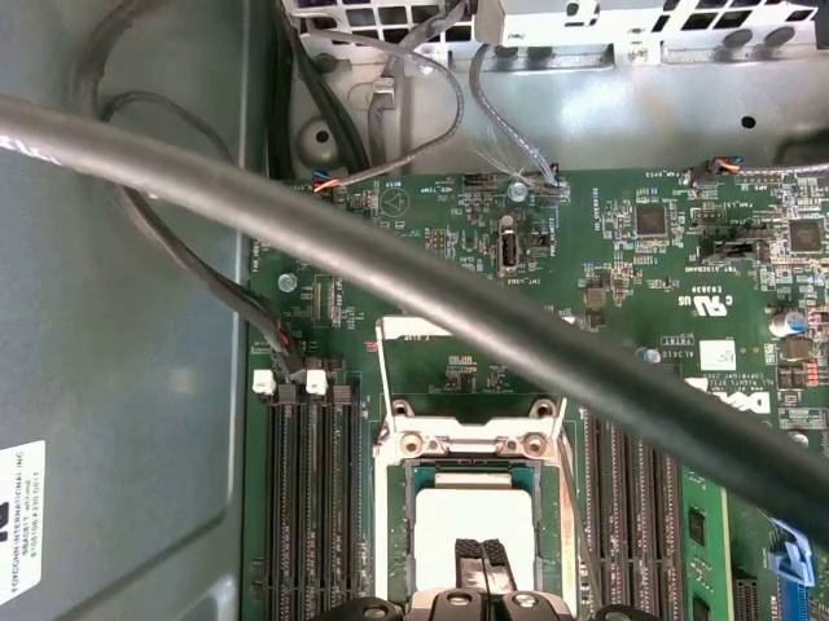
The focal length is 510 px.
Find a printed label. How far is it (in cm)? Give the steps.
Pixel: (20, 519)
Edge pixels: (22, 445), (22, 593)
Size in the image = 593 - 445 = 148 px
Physical size ≈ 3.0 cm
Depth = focal length * physical size / size in the image = 510 * 3.0 / 148 = 10.3 cm
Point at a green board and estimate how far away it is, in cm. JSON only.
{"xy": [622, 272], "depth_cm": 20.1}
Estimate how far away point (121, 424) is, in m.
0.133
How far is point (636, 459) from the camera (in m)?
0.191
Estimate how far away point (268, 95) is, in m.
0.230
